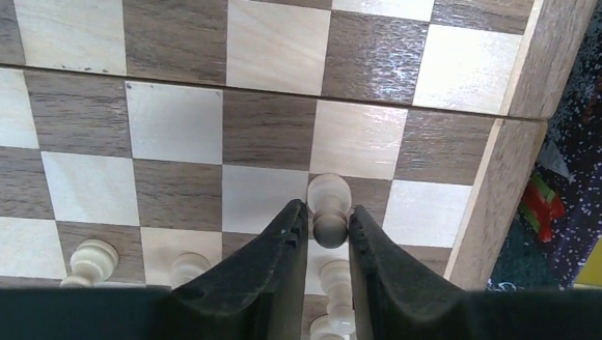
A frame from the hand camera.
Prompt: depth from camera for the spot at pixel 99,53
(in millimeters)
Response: 141 millimeters

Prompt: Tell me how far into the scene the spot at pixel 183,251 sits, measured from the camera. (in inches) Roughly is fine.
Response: 7 inches

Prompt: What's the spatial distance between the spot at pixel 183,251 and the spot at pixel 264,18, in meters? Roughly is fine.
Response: 0.10 meters

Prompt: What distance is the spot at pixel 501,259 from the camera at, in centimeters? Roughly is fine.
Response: 21 centimeters

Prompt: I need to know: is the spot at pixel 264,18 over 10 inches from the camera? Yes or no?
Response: no

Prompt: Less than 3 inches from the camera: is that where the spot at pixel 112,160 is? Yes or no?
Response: no

